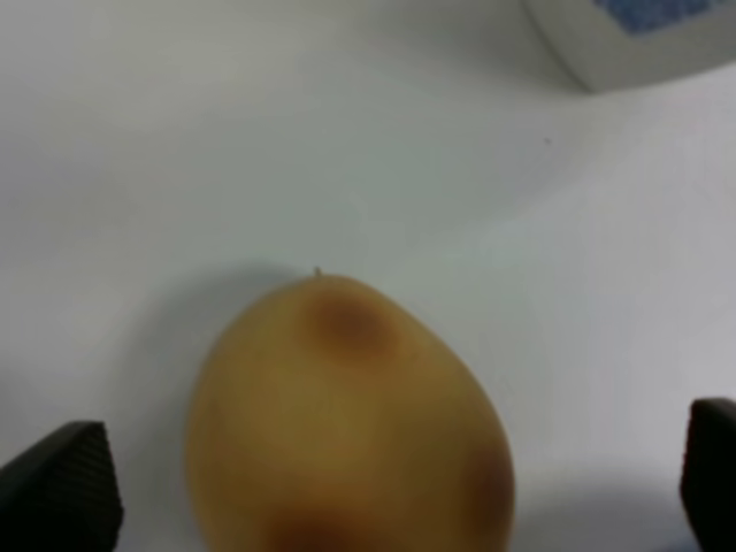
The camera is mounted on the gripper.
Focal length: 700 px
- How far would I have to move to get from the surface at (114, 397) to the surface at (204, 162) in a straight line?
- 6.5 centimetres
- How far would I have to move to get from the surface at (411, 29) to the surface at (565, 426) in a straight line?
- 11.5 centimetres
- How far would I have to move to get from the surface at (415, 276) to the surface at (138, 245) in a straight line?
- 7.3 centimetres
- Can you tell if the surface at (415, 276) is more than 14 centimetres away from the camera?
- Yes
